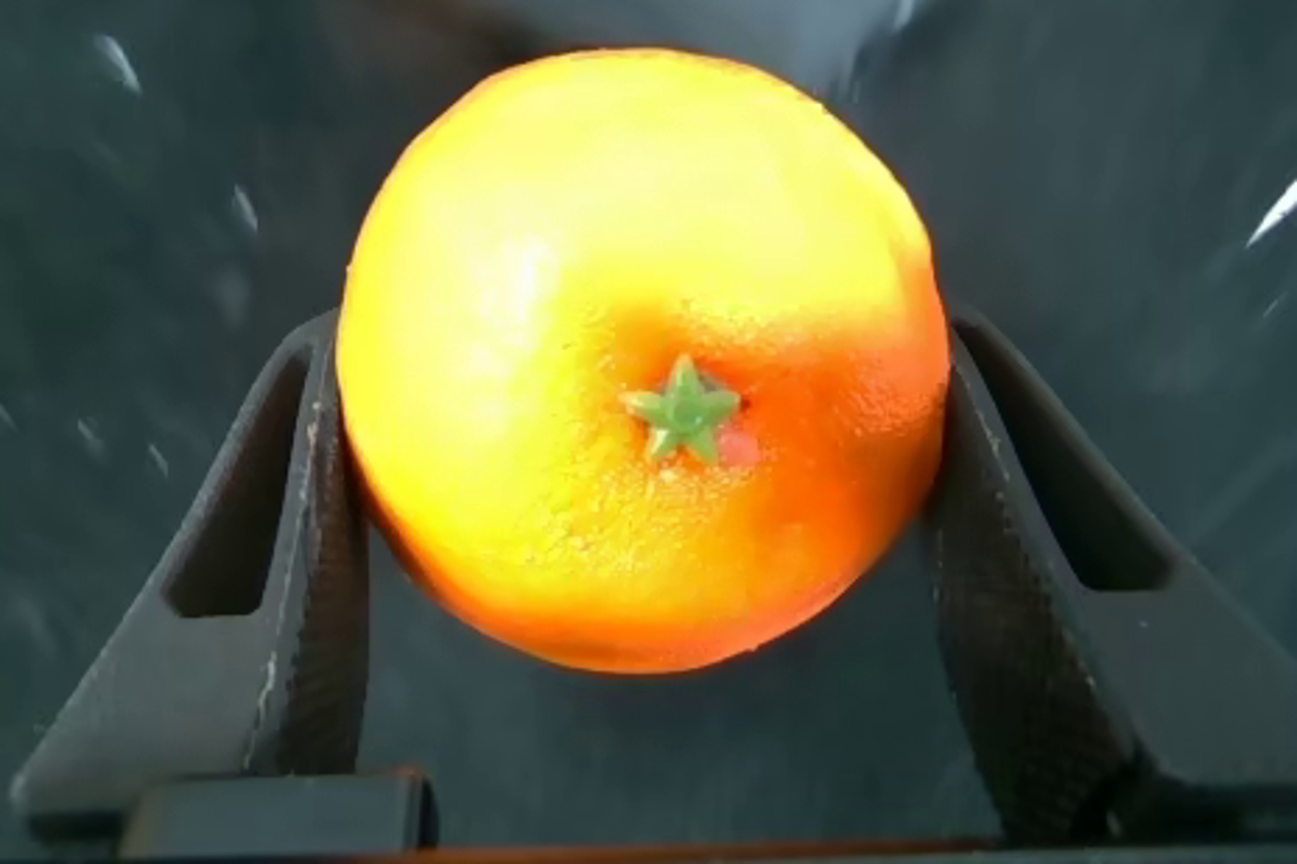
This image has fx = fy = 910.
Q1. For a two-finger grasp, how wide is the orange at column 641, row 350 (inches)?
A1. 2.6 in

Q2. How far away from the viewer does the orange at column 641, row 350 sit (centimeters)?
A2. 8.2 cm

